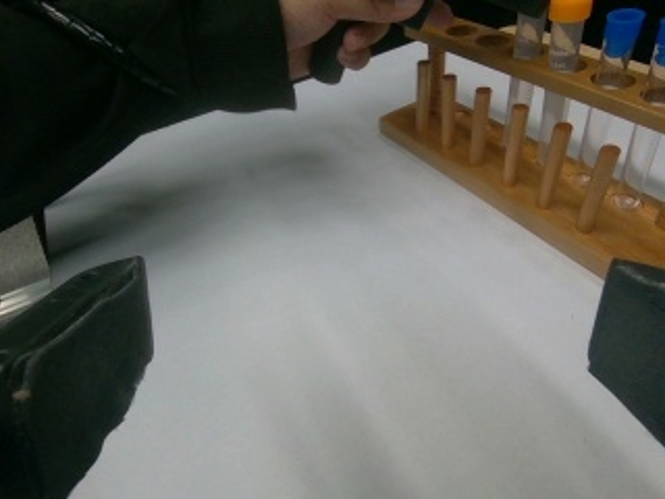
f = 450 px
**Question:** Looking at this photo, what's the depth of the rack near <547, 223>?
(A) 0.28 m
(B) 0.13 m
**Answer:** A

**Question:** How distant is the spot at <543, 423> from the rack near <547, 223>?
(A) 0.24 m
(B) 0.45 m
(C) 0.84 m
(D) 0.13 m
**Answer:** D

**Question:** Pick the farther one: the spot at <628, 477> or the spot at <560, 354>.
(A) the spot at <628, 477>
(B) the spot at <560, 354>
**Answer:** B

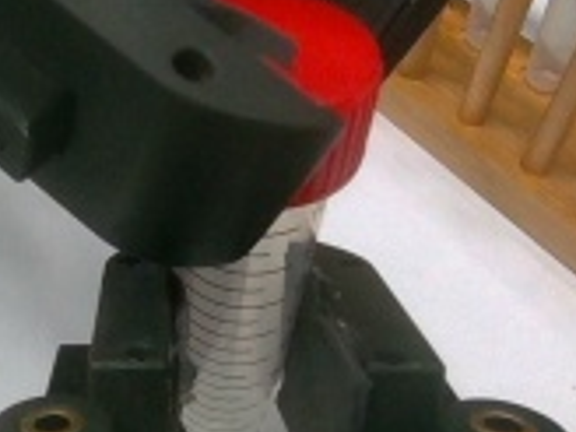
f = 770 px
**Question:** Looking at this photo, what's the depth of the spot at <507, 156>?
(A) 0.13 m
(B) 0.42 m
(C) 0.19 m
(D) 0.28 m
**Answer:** D

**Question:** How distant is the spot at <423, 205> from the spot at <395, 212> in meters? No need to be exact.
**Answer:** 0.01 m

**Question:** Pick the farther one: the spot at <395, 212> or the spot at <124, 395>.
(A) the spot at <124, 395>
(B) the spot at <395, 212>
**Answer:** B

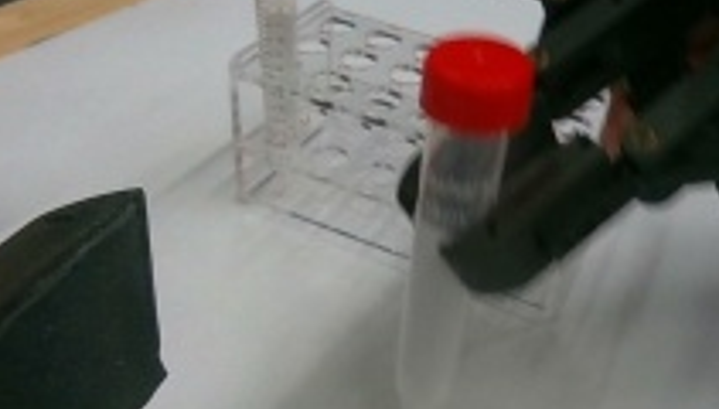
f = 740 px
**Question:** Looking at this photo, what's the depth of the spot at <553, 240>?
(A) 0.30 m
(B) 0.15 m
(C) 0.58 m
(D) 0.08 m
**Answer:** B

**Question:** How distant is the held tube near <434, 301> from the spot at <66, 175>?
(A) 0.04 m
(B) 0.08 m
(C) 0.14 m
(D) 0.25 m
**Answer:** D

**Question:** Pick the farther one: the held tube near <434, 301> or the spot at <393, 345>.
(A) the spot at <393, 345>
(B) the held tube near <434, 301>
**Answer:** A

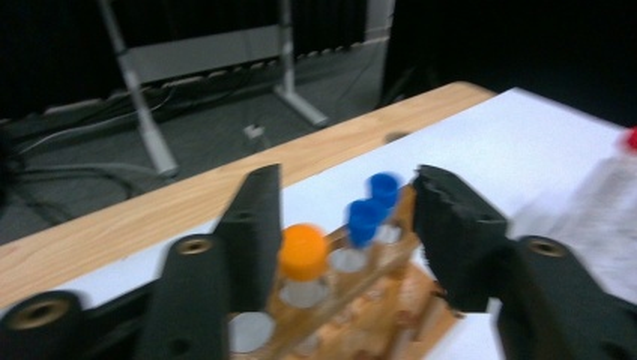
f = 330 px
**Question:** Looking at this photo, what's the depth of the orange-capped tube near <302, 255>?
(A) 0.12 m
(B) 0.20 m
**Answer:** A

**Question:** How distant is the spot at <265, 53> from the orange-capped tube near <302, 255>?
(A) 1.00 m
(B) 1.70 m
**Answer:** B

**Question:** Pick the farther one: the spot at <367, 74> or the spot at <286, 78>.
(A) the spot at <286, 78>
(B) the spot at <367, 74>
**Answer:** B

